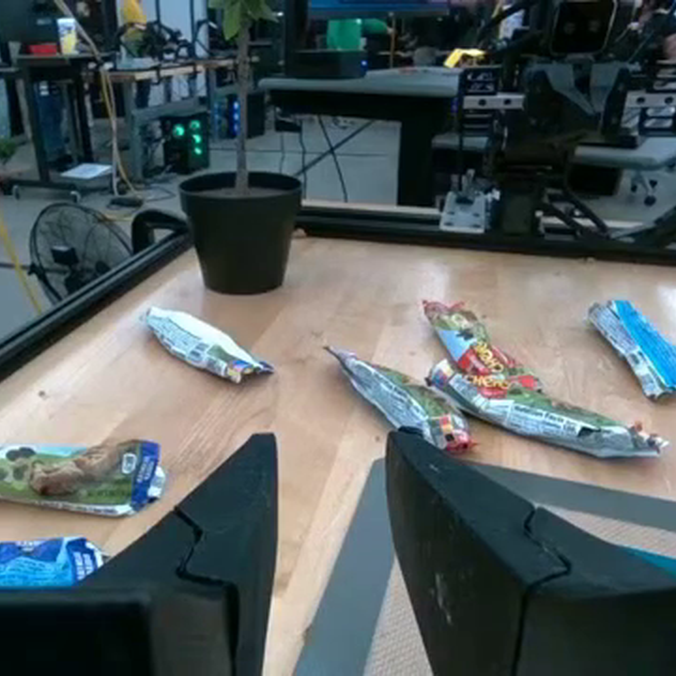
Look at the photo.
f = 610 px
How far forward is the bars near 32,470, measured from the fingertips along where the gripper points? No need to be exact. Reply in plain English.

Counting only the direction the gripper points, the bars near 32,470 are ahead of the jaw tips by 0.18 metres.

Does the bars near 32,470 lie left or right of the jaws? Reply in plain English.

With the gripper as reference, the bars near 32,470 sit to the left.

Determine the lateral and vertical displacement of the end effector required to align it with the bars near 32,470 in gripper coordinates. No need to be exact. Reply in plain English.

The in-plane displacement from the gripper axis to the bars near 32,470 amounts to 0.14 metres to the left and 0.12 metres down.

